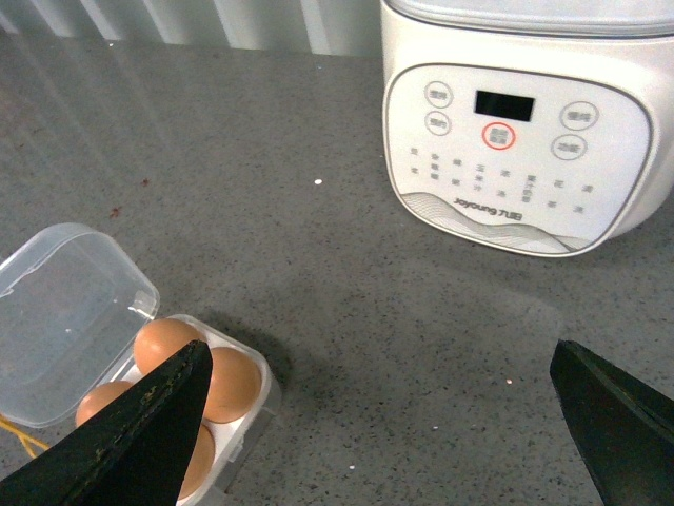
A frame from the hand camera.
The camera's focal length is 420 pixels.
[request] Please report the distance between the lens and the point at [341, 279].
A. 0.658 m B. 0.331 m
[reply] B
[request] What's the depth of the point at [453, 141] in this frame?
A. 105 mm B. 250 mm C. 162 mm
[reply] B
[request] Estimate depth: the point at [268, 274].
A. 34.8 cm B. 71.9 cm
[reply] A
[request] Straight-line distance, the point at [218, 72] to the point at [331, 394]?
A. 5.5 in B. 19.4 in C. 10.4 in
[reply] B
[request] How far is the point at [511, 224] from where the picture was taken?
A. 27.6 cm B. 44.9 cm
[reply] A
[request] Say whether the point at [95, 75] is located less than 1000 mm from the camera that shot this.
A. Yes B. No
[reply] A
